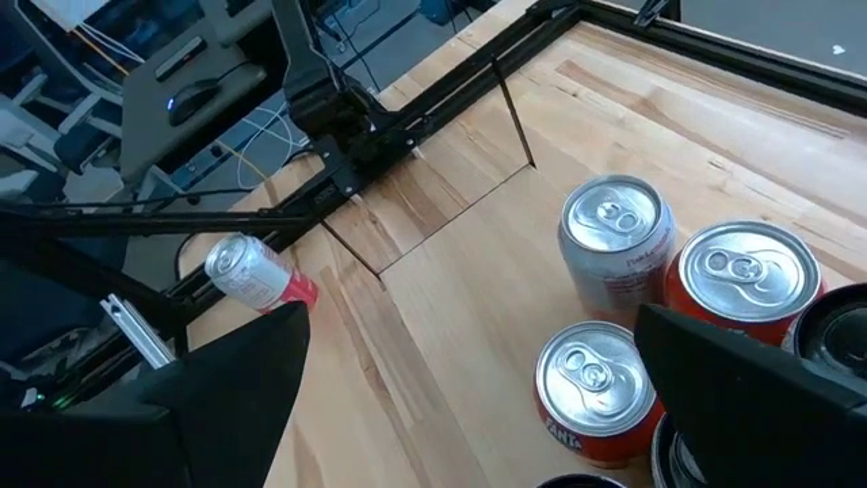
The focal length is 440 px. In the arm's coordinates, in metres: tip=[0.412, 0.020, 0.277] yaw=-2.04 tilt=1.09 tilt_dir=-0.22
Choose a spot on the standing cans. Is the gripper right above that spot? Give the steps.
Standing cans: pixel (617, 237)
Spot straight below the gripper: (582, 438)
Gap right in the picture ≈ 0.039 m
Gap up in the picture ≈ 0.100 m
Picture right, in the arm's axes = (cos(yaw), sin(yaw)) = (cos(-2.04), sin(-2.04)) = (-0.452, -0.892)
Picture up, in the arm's axes = (-sin(yaw), cos(yaw)) = (0.892, -0.452)
Move = gap right × picture right + gap up × picture up = 0.039 × (-0.452, -0.892) + 0.100 × (0.892, -0.452) = (0.072, -0.080) m
Goal = tip + move = (0.412, 0.020) + (0.072, -0.080) = (0.484, -0.060) m
Length of the move = √(0.072² + (-0.080)²) = 0.108 m
Lined up (within 0.02 m)? 0.108 ≥ 0.02, so no
